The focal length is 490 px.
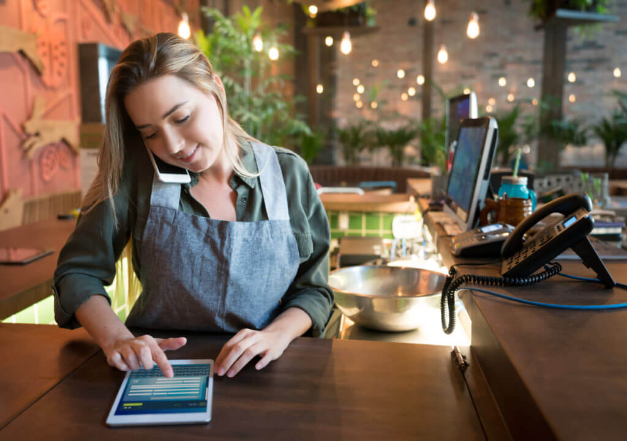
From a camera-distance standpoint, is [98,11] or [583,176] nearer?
[583,176]

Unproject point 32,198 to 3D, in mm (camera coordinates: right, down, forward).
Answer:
(-2583, -203, 4527)

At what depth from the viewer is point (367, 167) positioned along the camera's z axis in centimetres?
650

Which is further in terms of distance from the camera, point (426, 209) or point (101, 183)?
point (426, 209)

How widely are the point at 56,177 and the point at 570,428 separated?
5.29 m

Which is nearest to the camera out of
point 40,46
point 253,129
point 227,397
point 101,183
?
point 227,397

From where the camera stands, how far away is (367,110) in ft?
23.9

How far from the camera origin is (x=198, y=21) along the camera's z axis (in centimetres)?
782

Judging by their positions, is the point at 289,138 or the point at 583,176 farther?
the point at 289,138

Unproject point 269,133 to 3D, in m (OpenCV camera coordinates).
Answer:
(-0.60, -1.18, 6.69)

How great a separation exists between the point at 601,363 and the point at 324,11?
18.6 ft

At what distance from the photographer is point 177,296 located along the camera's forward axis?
1.15 m

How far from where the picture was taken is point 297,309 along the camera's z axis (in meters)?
1.16

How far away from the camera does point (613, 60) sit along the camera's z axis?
6.55m

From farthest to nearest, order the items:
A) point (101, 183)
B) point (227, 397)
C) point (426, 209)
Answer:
point (426, 209)
point (101, 183)
point (227, 397)

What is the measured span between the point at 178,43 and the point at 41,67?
4149 mm

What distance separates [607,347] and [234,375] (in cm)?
60

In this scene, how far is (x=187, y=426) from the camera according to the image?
73 centimetres

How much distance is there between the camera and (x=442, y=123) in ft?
18.9

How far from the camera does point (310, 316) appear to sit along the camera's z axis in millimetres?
1160

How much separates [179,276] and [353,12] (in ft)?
16.9

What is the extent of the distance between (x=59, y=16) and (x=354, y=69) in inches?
156

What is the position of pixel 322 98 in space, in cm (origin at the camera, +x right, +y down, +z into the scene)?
(13, -185, 745)
